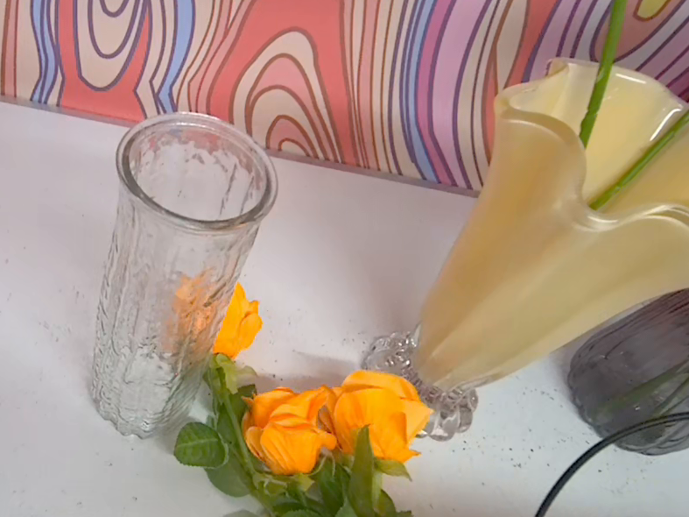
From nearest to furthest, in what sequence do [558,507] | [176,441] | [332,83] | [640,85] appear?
1. [176,441]
2. [640,85]
3. [558,507]
4. [332,83]

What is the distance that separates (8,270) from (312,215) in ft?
0.967

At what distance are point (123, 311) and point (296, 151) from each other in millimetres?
414

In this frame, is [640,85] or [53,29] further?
[53,29]

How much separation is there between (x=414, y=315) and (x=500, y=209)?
202 millimetres

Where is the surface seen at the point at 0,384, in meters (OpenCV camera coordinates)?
(-0.234, 0.079, 0.356)

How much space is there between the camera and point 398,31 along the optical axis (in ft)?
2.077

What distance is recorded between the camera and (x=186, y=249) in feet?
0.863

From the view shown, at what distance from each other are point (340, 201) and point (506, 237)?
0.275m

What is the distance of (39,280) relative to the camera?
1.393 feet

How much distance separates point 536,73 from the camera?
0.696m

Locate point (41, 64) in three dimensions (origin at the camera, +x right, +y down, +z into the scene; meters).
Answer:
(-0.299, -0.187, 0.559)

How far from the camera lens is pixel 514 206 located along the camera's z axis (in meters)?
0.367

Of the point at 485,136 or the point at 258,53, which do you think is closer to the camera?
the point at 258,53

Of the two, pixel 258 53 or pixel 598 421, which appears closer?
pixel 598 421

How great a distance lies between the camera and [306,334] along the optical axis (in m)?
0.501

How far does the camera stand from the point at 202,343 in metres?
0.331

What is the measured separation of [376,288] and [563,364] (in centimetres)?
17.2

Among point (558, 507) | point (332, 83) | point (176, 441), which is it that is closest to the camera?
point (176, 441)

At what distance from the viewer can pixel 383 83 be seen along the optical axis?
2.177 ft

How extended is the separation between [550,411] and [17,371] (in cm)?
43.3

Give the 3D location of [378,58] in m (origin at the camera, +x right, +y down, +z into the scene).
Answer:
(0.023, -0.179, 0.646)

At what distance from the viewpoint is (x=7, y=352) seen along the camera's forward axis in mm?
374
